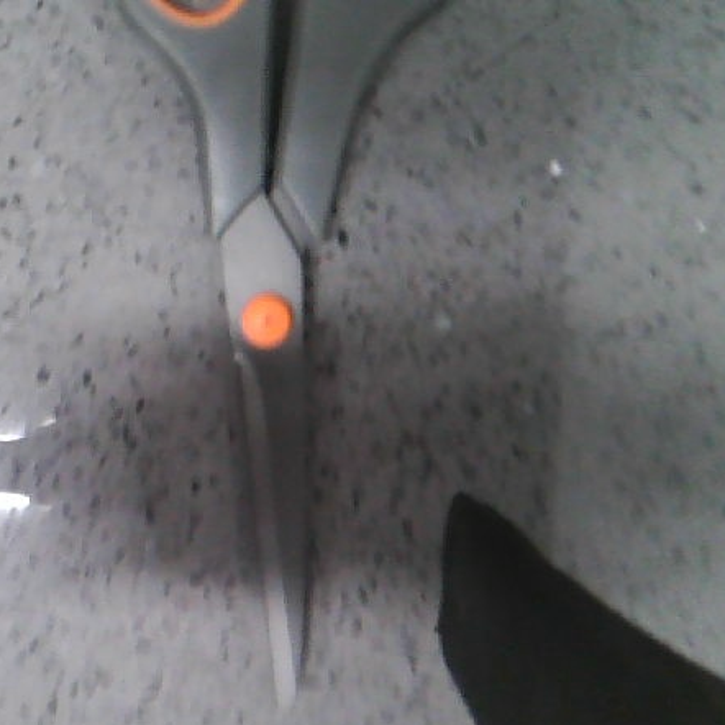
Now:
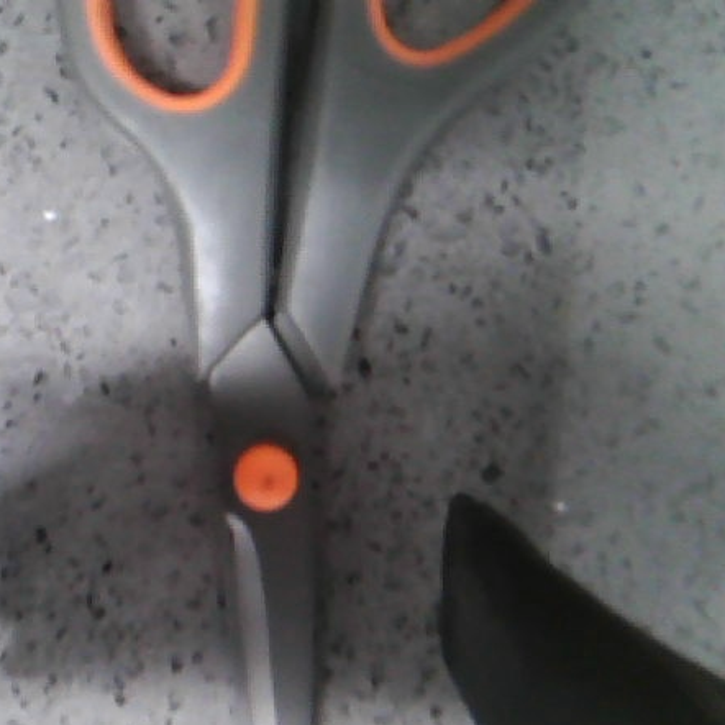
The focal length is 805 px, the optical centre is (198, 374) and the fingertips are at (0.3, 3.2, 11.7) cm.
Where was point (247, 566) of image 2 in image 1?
[251, 396]
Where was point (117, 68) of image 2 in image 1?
out of view
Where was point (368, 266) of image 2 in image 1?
[342, 150]
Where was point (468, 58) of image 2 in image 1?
out of view
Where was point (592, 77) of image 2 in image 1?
[511, 5]
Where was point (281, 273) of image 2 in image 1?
[275, 155]
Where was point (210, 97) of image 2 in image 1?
[219, 14]
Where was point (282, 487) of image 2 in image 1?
[278, 327]
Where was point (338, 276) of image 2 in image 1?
[320, 157]
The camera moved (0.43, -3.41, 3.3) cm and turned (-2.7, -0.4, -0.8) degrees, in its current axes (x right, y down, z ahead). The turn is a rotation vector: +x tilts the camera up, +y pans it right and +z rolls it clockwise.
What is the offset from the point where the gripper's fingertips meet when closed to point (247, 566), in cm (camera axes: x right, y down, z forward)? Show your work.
Match in image 1: (251, 396)
Lens distortion: small
With the camera's turn undone = (251, 396) rotated by (2.7, 0.4, 0.8) degrees = (257, 359)
Shift in y = 359 - 566 = -207 px
Pixels from centre = 359 - 374 = -15 px
Depth = (focal length · move down - pixels from centre · move ahead) / shift = (805 · (-3.41) - (-15) · 3.3) / (-207) = (-2745.05 - (-49.5)) / (-207) = -2695.55 / (-207) = 13.0 cm
Right of the camera = (x - centre x) · depth / focal length = (247 - 198) · 13.0 / 805 = 0.8 cm
Down from the camera = (y - centre y) · depth / focal length = (566 - 374) · 13.0 / 805 = 3.1 cm
From the fingertips = (right, down, depth) - fingertips = (0.8, 3.1, 13.0) - (0.3, 3.2, 11.7) = (0.5, -0.1, 1.3) cm
Between the fingers? maybe
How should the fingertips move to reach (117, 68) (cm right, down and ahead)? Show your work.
Match in image 1: out of view, so can't triangulate
Depth ≈ 11.3 cm
Right of the camera = (x - centre x) · depth / focal length = (117 - 198) · 11.3 / 805 = -1.1 cm
Down from the camera = (y - centre y) · depth / focal length = (68 - 374) · 11.3 / 805 = -4.3 cm
From the fingertips = (right, down, depth) - fingertips = (-1.1, -4.3, 11.3) - (0.3, 3.2, 11.7) = (-1.4, -7.5, -0.4) cm
Between the fingers? no
